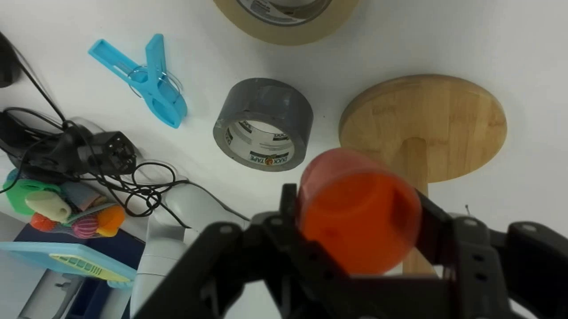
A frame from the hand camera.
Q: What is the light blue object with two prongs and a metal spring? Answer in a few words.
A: a clothespin
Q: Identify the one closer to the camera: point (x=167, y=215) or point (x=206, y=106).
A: point (x=206, y=106)
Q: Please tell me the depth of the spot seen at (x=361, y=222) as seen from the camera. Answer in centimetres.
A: approx. 17.0 cm
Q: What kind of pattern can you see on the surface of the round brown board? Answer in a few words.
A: wood grain stripes
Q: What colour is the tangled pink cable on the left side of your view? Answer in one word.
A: Black
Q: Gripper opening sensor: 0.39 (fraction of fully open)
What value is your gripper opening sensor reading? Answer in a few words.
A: 0.39 of fully open
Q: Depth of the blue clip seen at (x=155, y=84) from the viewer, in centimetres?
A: approx. 34.2 cm
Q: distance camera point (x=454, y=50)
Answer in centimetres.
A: approx. 26.6 cm
